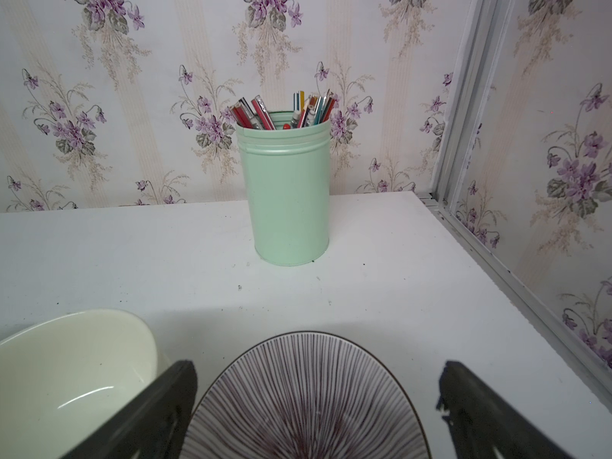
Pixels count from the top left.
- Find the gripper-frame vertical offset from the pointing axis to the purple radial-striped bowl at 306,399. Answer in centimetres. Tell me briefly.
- Move 7.7 cm down.
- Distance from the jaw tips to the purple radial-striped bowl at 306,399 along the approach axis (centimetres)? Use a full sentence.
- Counting only the direction the gripper points, the purple radial-striped bowl at 306,399 is ahead of the jaw tips by 3.9 cm.
